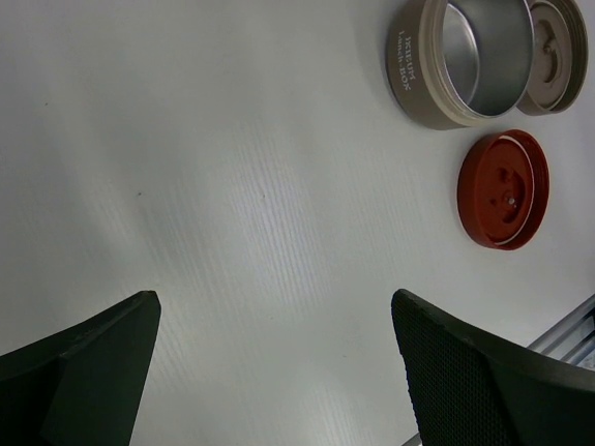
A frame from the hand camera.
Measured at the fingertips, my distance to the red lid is 357 millimetres.
